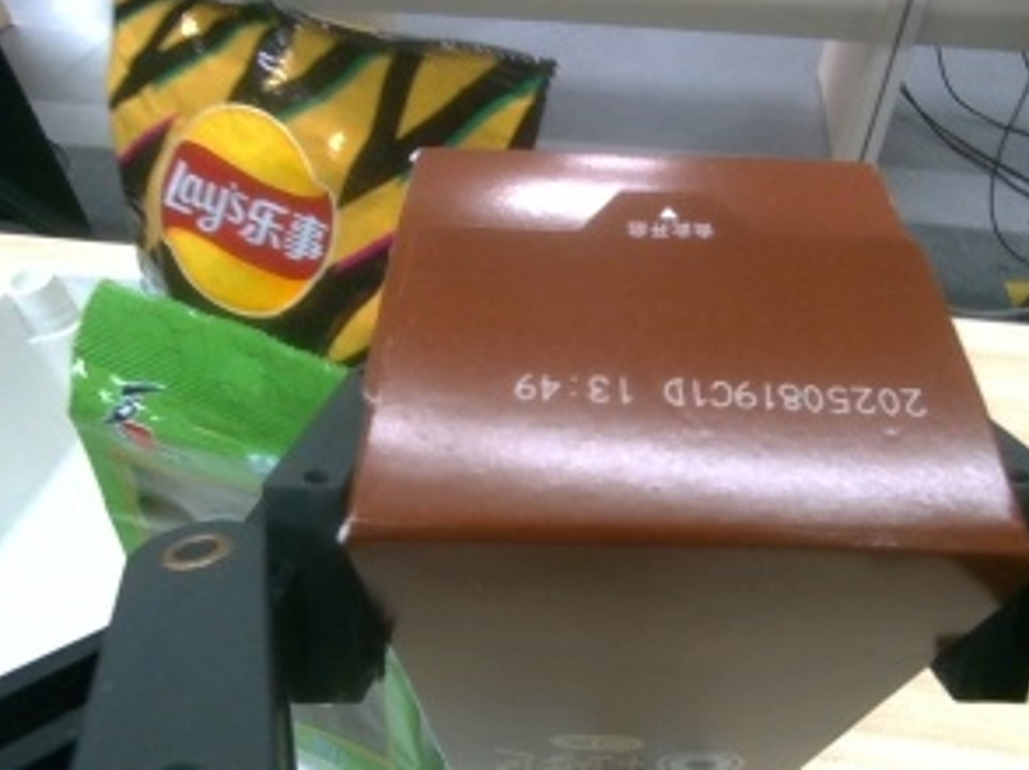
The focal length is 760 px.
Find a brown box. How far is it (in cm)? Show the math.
Location: (684, 530)
Edges: (362, 460), (999, 460)
Apparent size = 999 - 362 = 637 px
Physical size ~ 5.5 cm
Depth = focal length * physical size / apparent size = 760 * 5.5 / 637 = 6.6 cm
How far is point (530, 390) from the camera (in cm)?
6.9
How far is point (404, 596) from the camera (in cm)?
7.0
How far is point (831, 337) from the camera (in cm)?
7.4
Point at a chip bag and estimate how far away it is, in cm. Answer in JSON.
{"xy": [278, 110], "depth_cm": 19.2}
